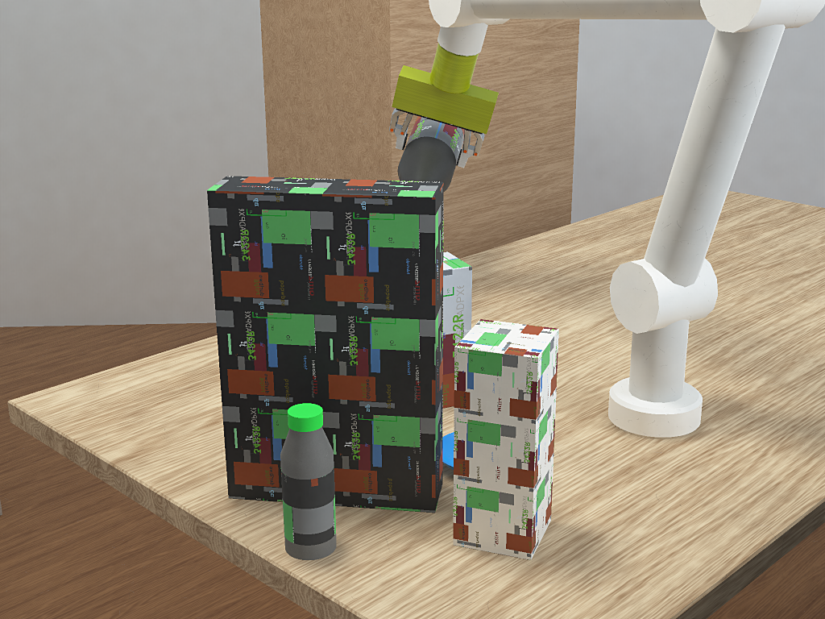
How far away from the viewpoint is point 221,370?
3.387 feet

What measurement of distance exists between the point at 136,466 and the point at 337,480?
232 mm

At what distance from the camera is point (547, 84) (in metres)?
2.460

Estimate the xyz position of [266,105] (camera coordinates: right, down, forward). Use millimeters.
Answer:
(-317, -443, 2404)

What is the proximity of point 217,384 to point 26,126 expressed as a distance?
9.044 ft

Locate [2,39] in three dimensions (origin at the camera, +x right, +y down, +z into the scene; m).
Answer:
(-1.358, -0.896, 3.676)

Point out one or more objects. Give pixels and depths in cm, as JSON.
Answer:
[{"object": "bottle", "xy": [308, 485], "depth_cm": 94.9}]

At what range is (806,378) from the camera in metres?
1.348

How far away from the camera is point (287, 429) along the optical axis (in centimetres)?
104.3

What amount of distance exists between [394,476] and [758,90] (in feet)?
1.627

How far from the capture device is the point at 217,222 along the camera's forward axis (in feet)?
3.228

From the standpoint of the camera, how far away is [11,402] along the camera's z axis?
129.6cm

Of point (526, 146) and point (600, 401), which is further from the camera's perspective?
point (526, 146)

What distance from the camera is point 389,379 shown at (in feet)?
3.313

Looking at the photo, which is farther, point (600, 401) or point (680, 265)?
point (600, 401)

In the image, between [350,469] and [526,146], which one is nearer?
[350,469]

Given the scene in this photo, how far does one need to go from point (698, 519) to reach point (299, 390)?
1.286ft

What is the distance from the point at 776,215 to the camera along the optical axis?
6.799 ft
